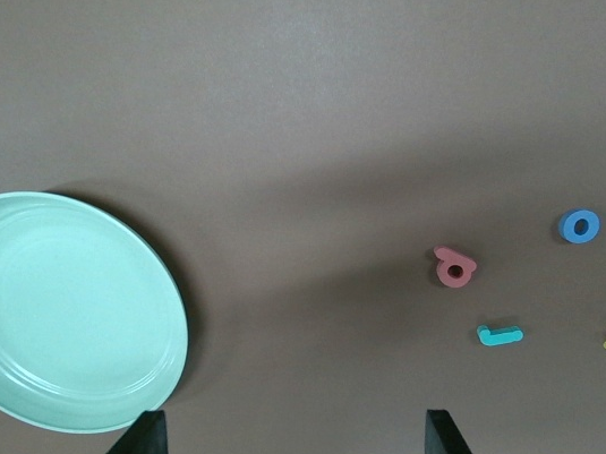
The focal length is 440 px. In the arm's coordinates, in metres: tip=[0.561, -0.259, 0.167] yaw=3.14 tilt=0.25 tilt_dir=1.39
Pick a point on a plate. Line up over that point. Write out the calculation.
Plate: pixel (74, 331)
Where the gripper would land: (321, 260)
Error right in the picture ≈ -0.198 m
Error up in the picture ≈ -0.055 m
Picture right, in the arm's axes = (cos(yaw), sin(yaw)) = (cos(3.14), sin(3.14)) = (-1.000, 0.002)
Picture up, in the arm's axes = (-sin(yaw), cos(yaw)) = (-0.002, -1.000)
Move = error right · picture right + error up · picture up = -0.198 · (-1.000, 0.002) + (-0.055) · (-0.002, -1.000) = (0.198, 0.055) m
Goal = tip + move = (0.561, -0.259) + (0.198, 0.055) = (0.759, -0.204) m
Length of the move = √(0.198² + 0.055²) = 0.205 m
Lined up to begin with (within 0.02 m)? 0.205 ≥ 0.02, so no
